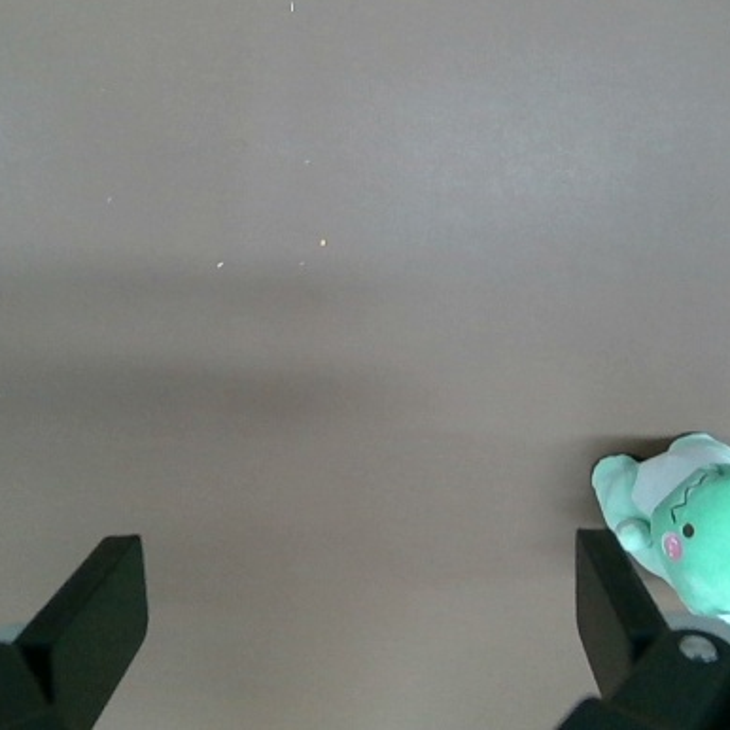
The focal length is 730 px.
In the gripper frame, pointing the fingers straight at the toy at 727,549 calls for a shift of 19 cm to the right and 12 cm down.
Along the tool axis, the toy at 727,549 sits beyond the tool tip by 24 cm.
